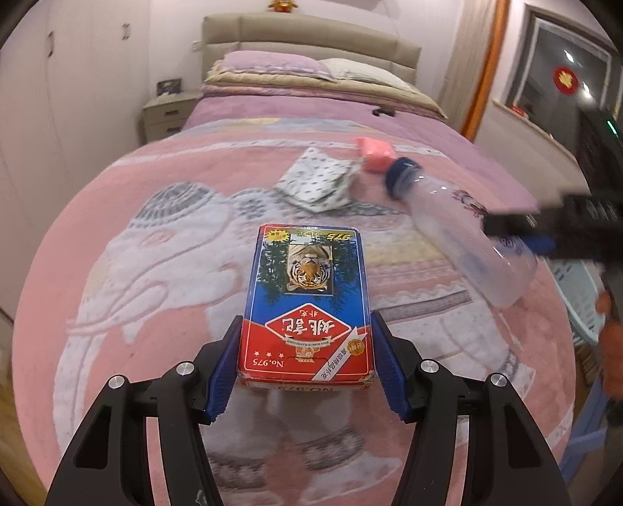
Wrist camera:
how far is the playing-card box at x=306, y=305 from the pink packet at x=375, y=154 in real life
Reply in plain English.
Measured in 3D, the distance from the pink packet at x=375, y=154 to the playing-card box at x=306, y=305 is 0.20m.
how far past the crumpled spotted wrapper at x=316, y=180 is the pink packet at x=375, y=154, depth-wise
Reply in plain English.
How much farther the pink packet at x=375, y=154 is than the crumpled spotted wrapper at x=316, y=180 from the camera: 0.03m.
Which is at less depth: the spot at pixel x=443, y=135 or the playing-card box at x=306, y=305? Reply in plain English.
Weighing the spot at pixel x=443, y=135 against the playing-card box at x=306, y=305 for camera distance, the nearer is the playing-card box at x=306, y=305.
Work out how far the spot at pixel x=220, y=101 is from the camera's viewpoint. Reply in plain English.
The spot at pixel x=220, y=101 has a depth from the camera of 1.04m.
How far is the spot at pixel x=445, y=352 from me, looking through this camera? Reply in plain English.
From the viewpoint of this photo, the spot at pixel x=445, y=352 is 0.14m away.
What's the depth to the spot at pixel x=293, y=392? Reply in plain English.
The spot at pixel x=293, y=392 appears at a camera distance of 0.11m.
